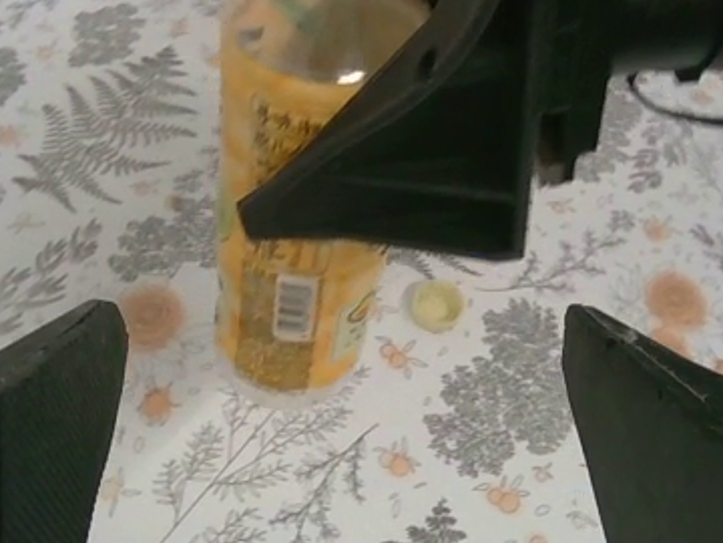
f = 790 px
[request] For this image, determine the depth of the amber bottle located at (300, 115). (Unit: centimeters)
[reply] Its depth is about 20.9 cm.
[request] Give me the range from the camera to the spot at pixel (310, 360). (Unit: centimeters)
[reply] The depth is 29.8 cm.
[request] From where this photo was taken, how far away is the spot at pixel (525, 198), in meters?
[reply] That's 0.205 m.
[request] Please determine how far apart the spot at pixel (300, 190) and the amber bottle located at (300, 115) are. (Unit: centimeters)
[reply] They're about 2.1 cm apart.
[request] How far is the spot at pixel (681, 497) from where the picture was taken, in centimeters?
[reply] Close to 10.4 cm.
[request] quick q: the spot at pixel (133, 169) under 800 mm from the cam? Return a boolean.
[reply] True
